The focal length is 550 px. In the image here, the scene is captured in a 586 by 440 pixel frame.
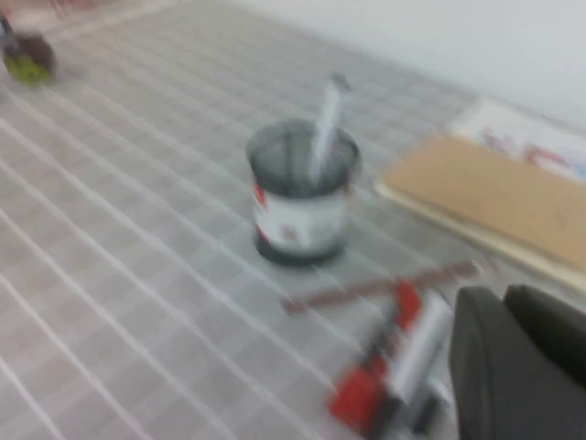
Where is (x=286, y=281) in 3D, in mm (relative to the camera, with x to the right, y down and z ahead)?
(0, 48, 475)

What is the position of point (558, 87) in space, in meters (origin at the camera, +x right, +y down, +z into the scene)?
(0.323, -0.164, 0.661)

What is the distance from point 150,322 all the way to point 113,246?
4.11 inches

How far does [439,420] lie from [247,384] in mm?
133

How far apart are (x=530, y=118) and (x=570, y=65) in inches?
2.98

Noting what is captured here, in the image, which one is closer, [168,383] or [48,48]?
[168,383]

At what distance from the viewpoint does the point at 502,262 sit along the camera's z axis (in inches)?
19.71

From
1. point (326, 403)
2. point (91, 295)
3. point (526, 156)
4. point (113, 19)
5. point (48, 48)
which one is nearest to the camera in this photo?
point (326, 403)

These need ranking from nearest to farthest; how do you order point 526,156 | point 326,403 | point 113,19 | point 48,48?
point 326,403, point 526,156, point 48,48, point 113,19

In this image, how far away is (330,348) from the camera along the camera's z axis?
1.383 feet

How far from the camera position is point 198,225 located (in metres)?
0.534

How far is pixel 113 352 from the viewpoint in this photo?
41.6cm

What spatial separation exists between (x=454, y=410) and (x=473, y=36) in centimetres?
51.1

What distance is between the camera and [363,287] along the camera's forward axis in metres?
0.472

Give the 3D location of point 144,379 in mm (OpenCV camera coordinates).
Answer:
(-101, 109, 398)

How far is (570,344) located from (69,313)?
0.424 meters

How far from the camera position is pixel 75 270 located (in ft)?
1.588

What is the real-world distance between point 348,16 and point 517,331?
845 millimetres

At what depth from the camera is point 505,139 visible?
2.130ft

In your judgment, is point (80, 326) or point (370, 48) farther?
point (370, 48)

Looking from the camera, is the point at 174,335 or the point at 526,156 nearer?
the point at 174,335

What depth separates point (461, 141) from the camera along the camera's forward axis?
24.71 inches

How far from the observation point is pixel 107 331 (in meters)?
0.432
